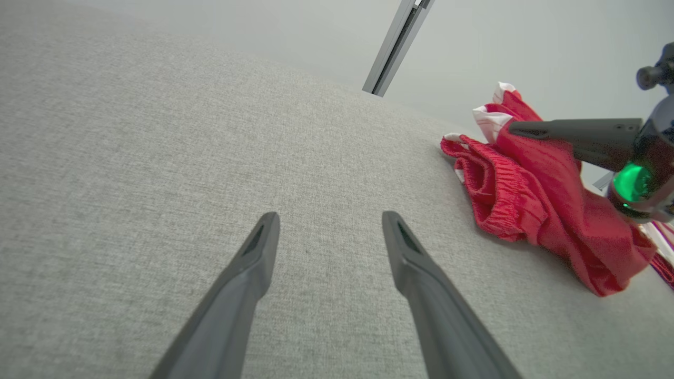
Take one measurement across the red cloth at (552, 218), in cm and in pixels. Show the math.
True size ≈ 16.8 cm
Opposite edges: (490, 144), (613, 292)
Size in pixels = √((613 - 490)² + (292 - 144)²) = 192 px
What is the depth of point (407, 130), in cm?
31.2
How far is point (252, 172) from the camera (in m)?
0.17
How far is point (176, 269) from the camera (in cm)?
11.8
